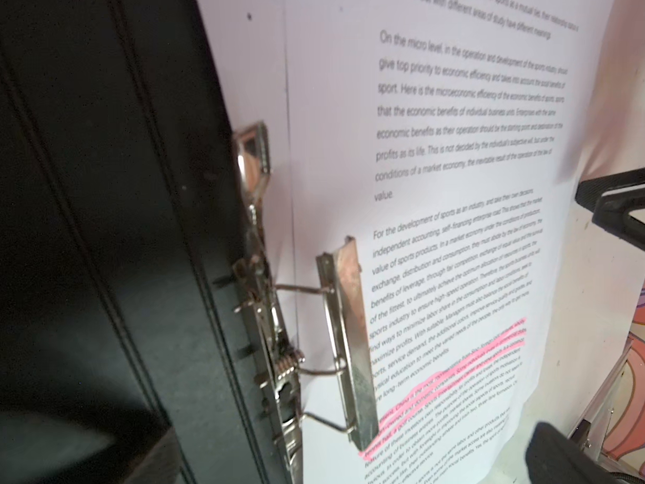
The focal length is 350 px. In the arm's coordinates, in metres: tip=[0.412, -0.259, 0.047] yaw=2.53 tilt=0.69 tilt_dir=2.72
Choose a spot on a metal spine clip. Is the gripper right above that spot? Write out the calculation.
Metal spine clip: pixel (278, 357)
Where the gripper would land: (285, 390)
Offset right in the image ≈ -0.003 m
Offset up in the image ≈ 0.014 m
Image right, in the arm's axes = (cos(yaw), sin(yaw)) = (cos(2.53), sin(2.53)) = (-0.819, 0.574)
Image up, in the arm's axes = (-sin(yaw), cos(yaw)) = (-0.574, -0.819)
Move = offset right × image right + offset up × image up = -0.003 × (-0.819, 0.574) + 0.014 × (-0.574, -0.819) = (-0.006, -0.013) m
New position = tip + move = (0.412, -0.259) + (-0.006, -0.013) = (0.406, -0.272) m
Length of the move = √((-0.006)² + (-0.013)²) = 0.014 m
Lined up (within 0.02 m)? 0.014 < 0.02, so yes
